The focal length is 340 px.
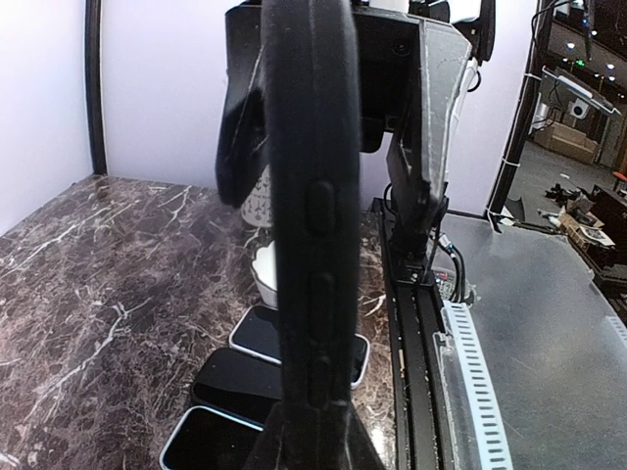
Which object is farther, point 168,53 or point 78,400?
point 168,53

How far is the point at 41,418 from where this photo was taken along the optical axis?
0.228m

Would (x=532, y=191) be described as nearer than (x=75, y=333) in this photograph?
No

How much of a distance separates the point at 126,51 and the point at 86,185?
337 mm

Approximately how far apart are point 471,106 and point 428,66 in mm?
646

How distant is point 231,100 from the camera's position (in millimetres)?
92

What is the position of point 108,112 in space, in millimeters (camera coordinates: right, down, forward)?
(-511, -322, 729)

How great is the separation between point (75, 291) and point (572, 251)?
3.338 feet

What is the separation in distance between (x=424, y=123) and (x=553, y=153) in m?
7.251

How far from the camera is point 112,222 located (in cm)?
54.8

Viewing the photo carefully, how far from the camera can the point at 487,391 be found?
1.062 feet

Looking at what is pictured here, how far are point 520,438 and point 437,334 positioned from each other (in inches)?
6.82

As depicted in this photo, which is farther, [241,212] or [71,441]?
[241,212]

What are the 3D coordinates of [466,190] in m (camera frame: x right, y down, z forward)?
(0.375, -0.106, 0.715)

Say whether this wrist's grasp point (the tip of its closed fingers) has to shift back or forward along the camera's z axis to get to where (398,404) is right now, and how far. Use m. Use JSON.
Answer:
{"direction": "forward", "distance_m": 0.219}

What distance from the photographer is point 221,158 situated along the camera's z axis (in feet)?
0.280

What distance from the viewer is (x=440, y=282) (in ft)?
1.646

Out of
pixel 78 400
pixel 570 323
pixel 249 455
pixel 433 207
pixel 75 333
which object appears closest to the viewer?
pixel 249 455

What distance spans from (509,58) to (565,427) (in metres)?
0.676

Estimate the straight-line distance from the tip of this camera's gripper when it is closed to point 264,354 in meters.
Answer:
0.261

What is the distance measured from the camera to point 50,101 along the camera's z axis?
55.9cm

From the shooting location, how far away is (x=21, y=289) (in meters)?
0.367

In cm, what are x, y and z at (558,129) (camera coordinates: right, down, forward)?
(481.8, -202.4, 490.6)

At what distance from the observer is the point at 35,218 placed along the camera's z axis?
525mm

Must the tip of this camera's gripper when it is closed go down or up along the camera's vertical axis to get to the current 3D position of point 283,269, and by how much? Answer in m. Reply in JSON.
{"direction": "up", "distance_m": 0.050}

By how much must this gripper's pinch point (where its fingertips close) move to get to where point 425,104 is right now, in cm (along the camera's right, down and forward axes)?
(3.4, -9.4, 0.0)

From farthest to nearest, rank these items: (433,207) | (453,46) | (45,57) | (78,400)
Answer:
(45,57) > (78,400) > (453,46) > (433,207)
